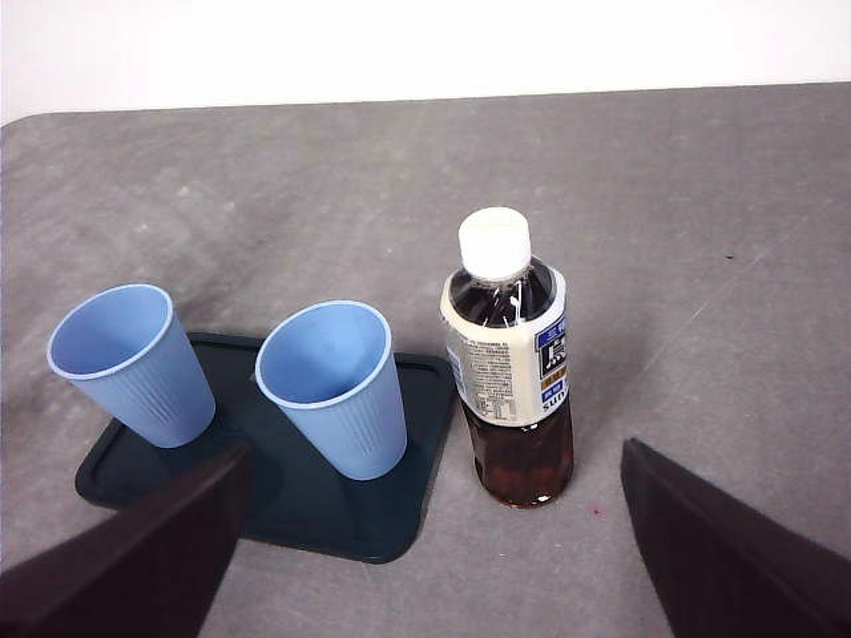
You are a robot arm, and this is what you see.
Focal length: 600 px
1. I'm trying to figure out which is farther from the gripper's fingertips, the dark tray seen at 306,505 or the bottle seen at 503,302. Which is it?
the dark tray
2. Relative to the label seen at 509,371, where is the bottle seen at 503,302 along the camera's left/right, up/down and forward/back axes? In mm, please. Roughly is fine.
5 millimeters left / 32 millimeters up / 16 millimeters back
